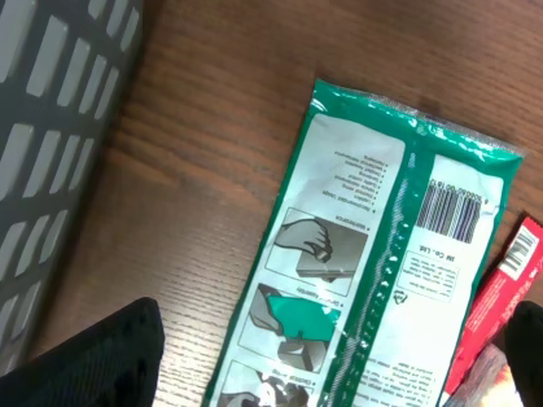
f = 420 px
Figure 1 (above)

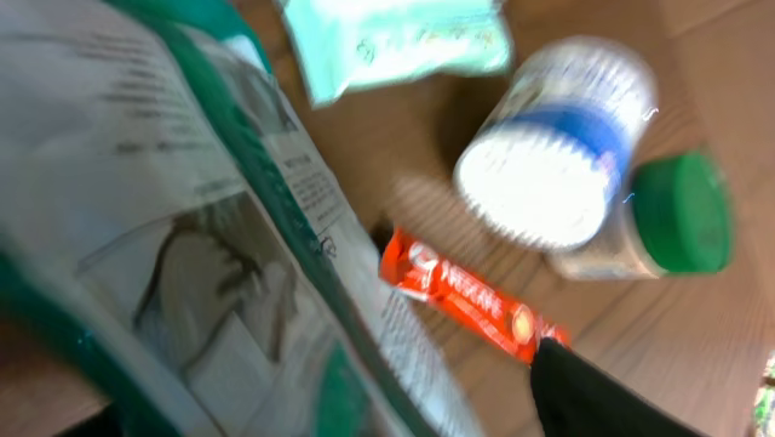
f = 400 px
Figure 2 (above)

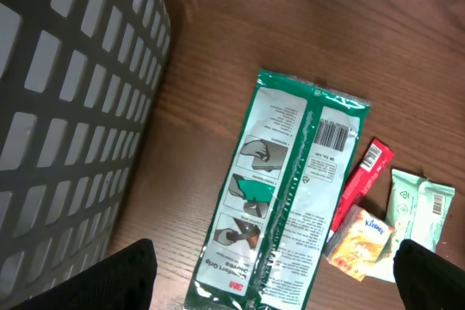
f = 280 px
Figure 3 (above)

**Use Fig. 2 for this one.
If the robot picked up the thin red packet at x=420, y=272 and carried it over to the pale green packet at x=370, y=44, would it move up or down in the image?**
Up.

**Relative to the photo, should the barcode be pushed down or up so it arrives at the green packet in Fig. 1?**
Down.

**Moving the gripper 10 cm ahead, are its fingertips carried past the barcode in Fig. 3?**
No.

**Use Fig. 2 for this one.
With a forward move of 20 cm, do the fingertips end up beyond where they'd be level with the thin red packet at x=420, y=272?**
Yes.

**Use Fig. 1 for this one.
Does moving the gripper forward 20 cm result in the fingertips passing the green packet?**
Yes.

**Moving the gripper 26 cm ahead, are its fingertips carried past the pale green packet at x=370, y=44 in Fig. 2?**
Yes.

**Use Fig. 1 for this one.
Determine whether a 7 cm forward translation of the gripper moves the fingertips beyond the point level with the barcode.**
No.

